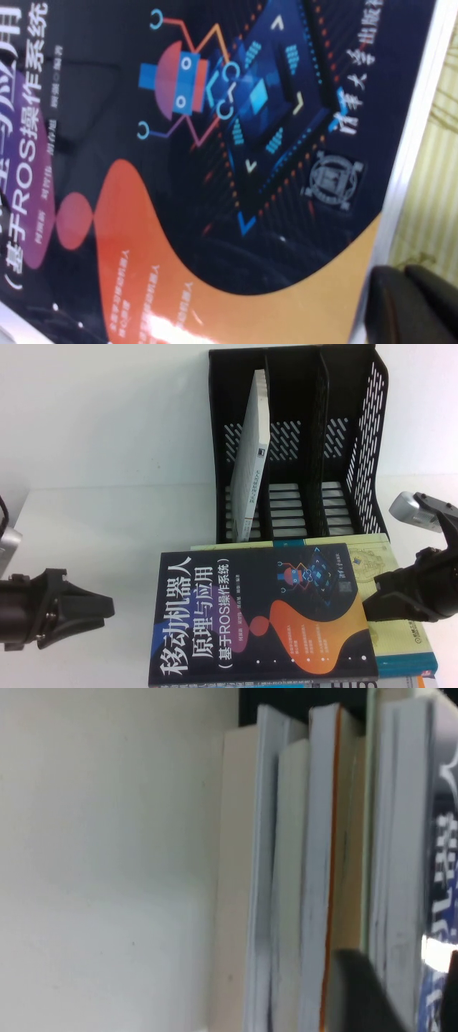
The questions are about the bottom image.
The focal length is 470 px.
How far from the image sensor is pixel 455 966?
110 millimetres

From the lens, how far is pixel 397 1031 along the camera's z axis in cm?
7.7

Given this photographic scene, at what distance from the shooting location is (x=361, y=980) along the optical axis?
0.094 meters

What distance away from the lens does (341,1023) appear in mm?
81

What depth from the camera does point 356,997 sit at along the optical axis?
88 millimetres

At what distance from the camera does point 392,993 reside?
21.0 cm

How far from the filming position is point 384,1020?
80 millimetres

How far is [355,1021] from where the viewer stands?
0.080 metres
